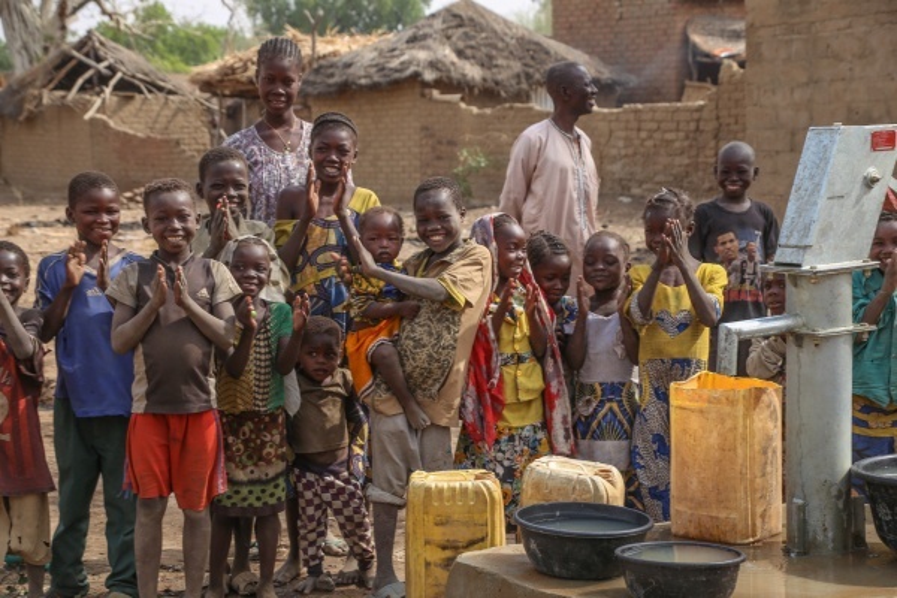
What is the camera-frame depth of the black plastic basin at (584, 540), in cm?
273.4
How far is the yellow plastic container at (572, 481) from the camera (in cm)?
320.9
